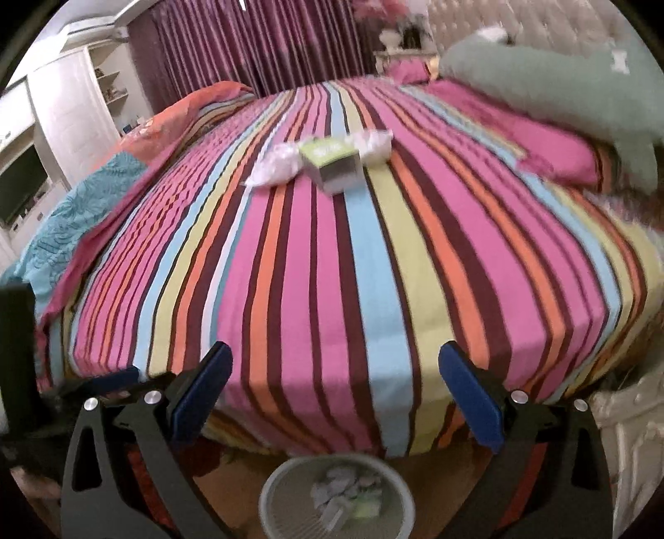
Camera-to-point (346, 358) range? [cm] Just the number.
Answer: 18.3
What depth does the camera see point (295, 448) at? [cm] Just the number.
Answer: 28.5
Has point (502, 287) got more than 30 centimetres of space between it and the camera? Answer yes or no.
Answer: no
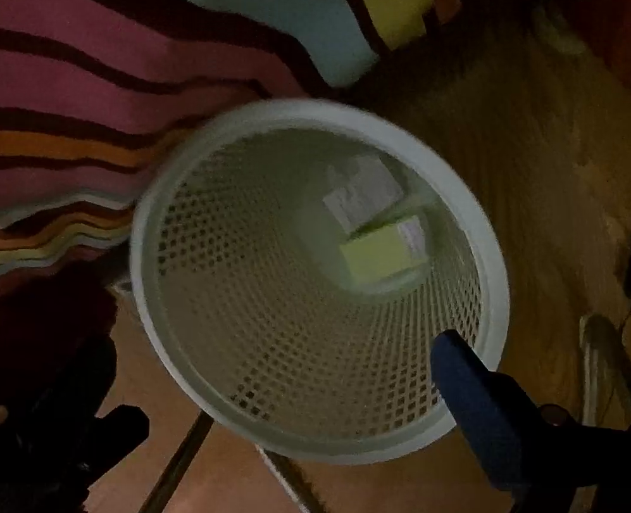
Camera-to-point (403, 370) range? [cm] Just the number.
Answer: 29.4
What depth does the camera see point (534, 79) at? [cm] Just the number.
Answer: 32.5
Has point (37, 46) got more than 4 centimetres of space between it and the camera? Answer yes or no.
Answer: yes
